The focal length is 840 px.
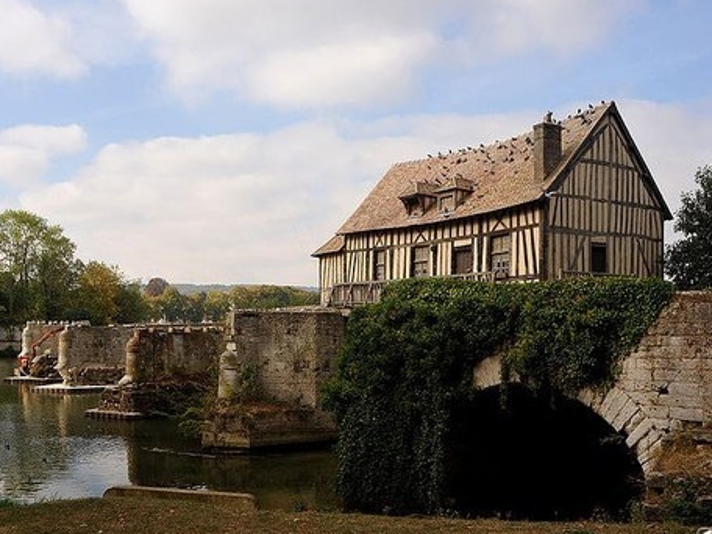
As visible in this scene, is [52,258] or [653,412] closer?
[653,412]

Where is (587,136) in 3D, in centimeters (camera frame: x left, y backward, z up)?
(-546, -2012, 308)

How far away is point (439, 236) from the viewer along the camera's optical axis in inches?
859

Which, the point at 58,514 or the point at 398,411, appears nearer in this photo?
the point at 58,514

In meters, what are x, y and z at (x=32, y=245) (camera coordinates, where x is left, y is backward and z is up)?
(22.43, -57.01, 1.45)

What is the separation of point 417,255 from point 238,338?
18.7 feet

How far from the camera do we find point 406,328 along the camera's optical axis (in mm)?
12854

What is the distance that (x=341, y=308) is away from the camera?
20412 mm

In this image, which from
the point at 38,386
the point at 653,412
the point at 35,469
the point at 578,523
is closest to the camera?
the point at 578,523

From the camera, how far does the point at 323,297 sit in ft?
87.4

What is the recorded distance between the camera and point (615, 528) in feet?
24.6

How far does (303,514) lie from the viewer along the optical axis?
28.3 feet

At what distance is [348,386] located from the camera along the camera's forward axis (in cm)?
1356

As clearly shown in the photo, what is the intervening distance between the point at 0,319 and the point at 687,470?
51.7 meters

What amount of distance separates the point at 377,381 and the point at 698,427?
16.1 ft

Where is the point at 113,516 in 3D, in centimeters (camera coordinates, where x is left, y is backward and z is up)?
(242, -826, -248)

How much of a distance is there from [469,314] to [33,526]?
6.64 m

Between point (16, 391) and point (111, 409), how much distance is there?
960 centimetres

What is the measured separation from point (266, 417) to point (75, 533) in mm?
11144

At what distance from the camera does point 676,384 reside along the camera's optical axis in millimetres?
9786

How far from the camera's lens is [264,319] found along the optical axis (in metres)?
19.7

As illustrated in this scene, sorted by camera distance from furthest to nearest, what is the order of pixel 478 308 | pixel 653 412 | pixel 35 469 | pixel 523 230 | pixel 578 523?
pixel 523 230
pixel 35 469
pixel 478 308
pixel 653 412
pixel 578 523

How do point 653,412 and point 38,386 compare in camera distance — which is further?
point 38,386
